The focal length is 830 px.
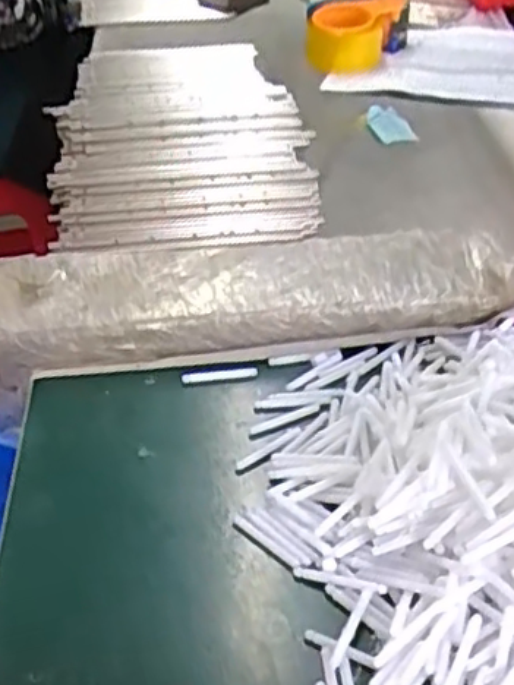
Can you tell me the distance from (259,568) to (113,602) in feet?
0.307

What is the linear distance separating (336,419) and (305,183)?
262 mm

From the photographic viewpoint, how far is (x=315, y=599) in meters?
0.492

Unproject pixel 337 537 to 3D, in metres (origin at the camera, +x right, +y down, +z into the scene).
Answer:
(0.052, 0.124, 0.519)

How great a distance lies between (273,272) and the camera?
0.711m

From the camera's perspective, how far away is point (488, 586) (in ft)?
1.558

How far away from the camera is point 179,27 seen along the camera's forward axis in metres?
1.301

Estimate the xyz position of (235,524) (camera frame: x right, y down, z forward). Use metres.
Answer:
(-0.014, 0.119, 0.533)

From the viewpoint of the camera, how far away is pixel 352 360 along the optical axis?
67.6 centimetres

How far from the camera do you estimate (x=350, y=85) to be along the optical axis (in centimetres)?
112.8

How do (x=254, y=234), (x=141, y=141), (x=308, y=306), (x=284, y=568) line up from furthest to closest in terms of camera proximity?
(x=141, y=141) > (x=254, y=234) > (x=308, y=306) > (x=284, y=568)

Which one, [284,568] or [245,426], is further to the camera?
[245,426]

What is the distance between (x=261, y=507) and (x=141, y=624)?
0.117 m

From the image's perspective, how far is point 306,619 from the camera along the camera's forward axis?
481 mm

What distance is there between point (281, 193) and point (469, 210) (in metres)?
0.223

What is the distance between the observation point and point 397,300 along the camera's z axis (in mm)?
693

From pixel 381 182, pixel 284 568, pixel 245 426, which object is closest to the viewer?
pixel 284 568

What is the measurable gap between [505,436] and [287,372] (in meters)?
0.193

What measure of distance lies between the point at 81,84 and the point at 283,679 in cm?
85.6

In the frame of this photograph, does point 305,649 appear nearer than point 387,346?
Yes

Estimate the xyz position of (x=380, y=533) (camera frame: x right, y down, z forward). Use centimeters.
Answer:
(7.6, 11.8, 50.6)

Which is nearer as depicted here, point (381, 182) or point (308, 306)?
point (308, 306)

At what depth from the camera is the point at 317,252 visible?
2.420ft
